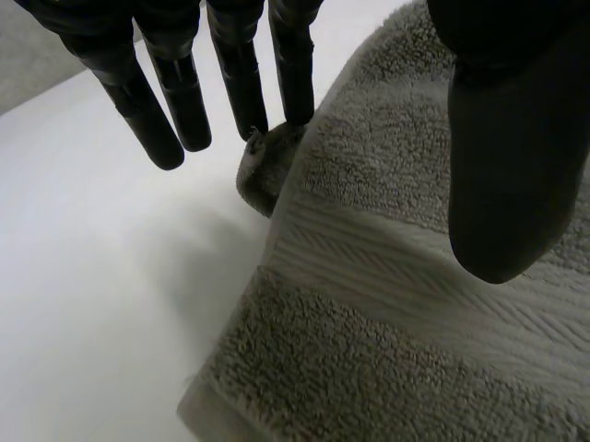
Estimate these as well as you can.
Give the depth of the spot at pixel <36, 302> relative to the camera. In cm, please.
22.5 cm.
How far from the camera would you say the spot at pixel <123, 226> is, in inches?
10.1 in from the camera.
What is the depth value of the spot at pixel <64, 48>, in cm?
That's 56.5 cm.
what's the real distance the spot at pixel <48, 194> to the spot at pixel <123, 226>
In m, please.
Just about 0.116 m.
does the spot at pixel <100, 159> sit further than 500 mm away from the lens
no
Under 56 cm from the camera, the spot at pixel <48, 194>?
yes
